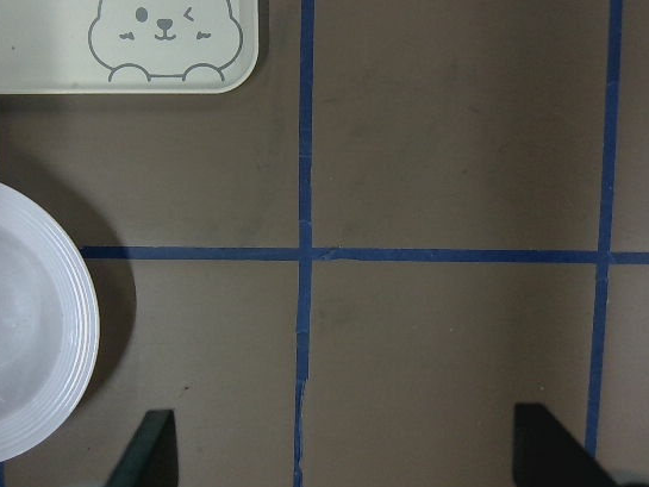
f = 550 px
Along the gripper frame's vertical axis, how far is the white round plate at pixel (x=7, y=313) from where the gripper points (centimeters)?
down: 3.9
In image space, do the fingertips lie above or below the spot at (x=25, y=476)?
above
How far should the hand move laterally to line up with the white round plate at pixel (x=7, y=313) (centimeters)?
left: 23.8
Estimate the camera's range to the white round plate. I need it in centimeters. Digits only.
42.3
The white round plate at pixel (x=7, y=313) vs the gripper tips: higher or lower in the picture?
higher
